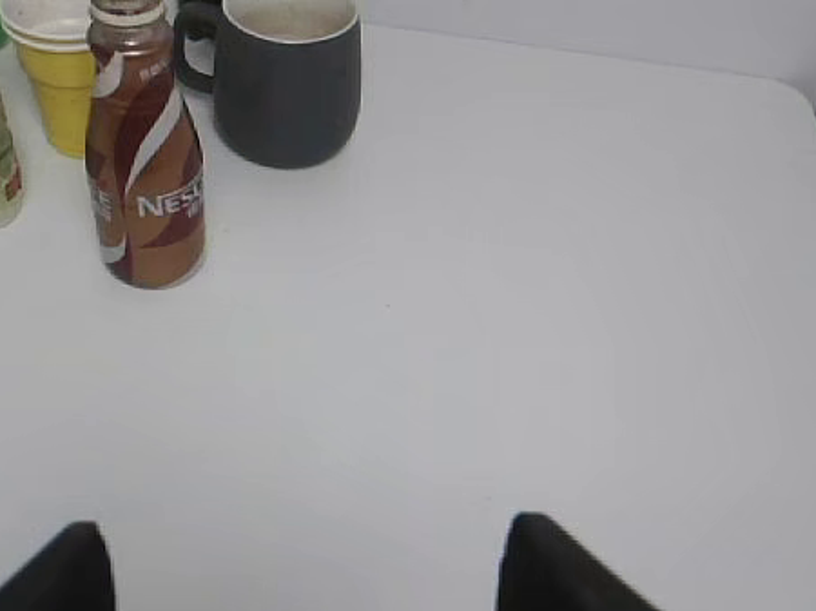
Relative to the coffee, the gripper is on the right.
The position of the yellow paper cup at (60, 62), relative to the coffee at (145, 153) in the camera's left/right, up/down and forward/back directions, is 6.0 centimetres to the left, 6.8 centimetres up and 7.3 centimetres forward.
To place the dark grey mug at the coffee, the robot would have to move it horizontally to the left in the image.
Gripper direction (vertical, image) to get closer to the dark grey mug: up.
